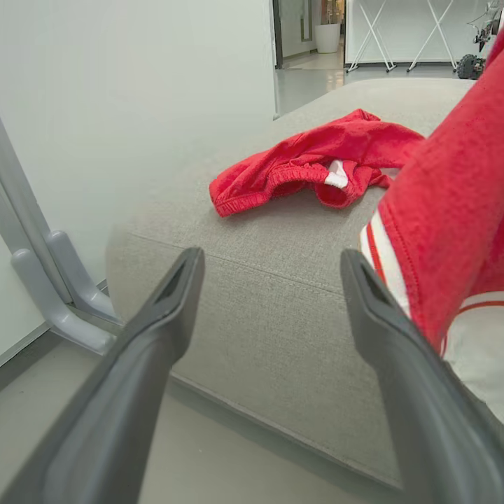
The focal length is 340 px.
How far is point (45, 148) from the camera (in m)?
0.604
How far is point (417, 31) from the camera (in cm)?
325.7
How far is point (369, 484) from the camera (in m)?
0.456
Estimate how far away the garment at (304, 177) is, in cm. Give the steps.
Actual size ≈ 25.3 cm
Endpoints: (218, 213), (413, 132)
Size in the image = sqrt((413 - 218)^2 + (213 - 132)^2) = 211 px
Distance from the camera = focal length * actual size / size in the image = 340 * 25.3 / 211 = 40.8 cm
